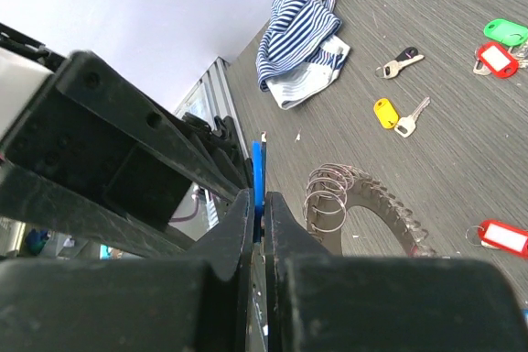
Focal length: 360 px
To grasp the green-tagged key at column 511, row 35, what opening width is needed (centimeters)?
Approximately 2.5 cm.
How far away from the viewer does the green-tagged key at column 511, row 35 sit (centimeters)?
Roughly 36.5 cm from the viewpoint.
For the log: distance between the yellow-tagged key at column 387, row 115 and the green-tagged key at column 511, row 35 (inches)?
About 5.9 in apart.
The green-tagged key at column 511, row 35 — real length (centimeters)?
I'd say 4.4 cm.
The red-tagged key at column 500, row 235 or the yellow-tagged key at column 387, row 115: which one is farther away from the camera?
The yellow-tagged key is deeper.
